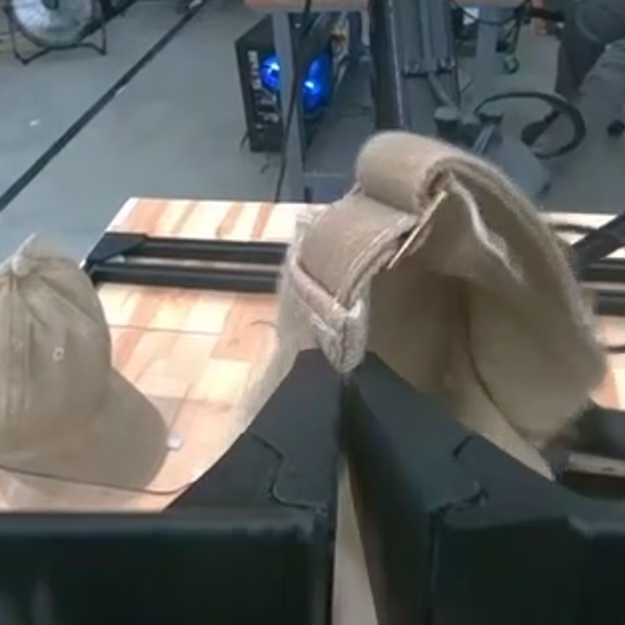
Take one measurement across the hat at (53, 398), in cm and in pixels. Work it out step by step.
Actual size: about 15.3 cm
Edge pixels: (30, 474), (89, 283)
Size in pixels = sqrt((89 - 30)^2 + (474 - 283)^2) = 200 px
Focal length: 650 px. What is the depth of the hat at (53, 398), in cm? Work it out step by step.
Distance from the camera = focal length * actual size / size in pixels = 650 * 15.3 / 200 = 49.7 cm
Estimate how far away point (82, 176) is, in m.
2.840
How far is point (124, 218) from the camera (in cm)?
91.4
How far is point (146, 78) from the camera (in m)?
3.679
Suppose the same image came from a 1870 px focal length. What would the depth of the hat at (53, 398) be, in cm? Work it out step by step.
Distance from the camera = focal length * actual size / size in pixels = 1870 * 15.3 / 200 = 143.1 cm
